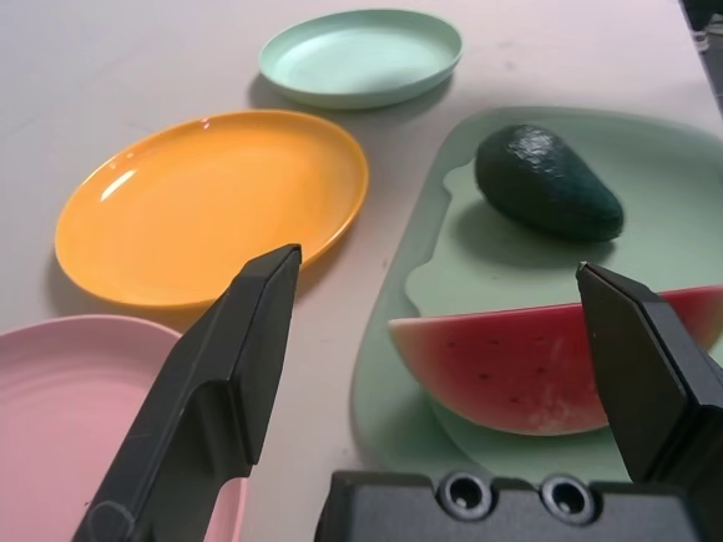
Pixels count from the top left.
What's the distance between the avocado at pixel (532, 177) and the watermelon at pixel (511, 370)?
0.110 metres.

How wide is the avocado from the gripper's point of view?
0.044 metres.

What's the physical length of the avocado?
0.077 metres.

